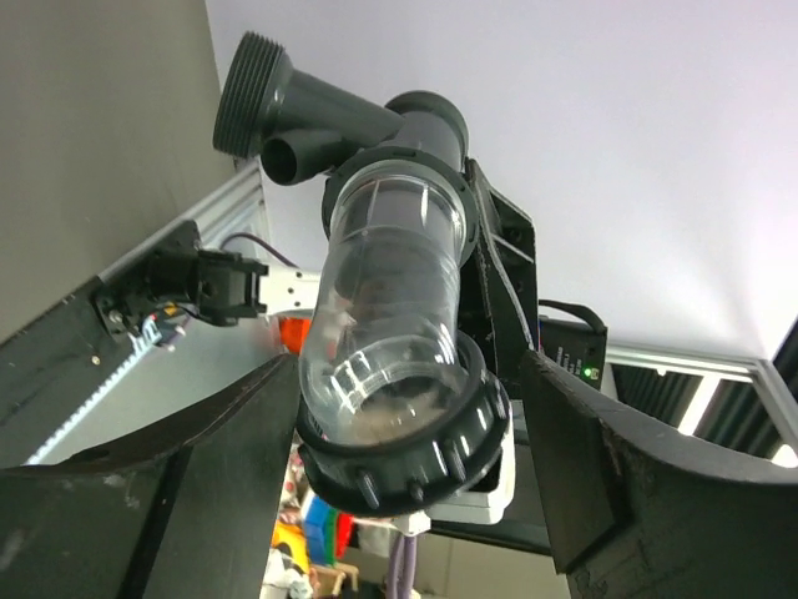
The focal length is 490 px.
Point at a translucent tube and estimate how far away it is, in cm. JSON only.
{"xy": [380, 373], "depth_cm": 13.9}
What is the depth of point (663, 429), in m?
0.087
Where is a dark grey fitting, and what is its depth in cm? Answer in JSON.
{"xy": [400, 477], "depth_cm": 13.3}
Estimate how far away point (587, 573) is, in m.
0.092
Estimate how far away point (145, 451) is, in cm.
7.6
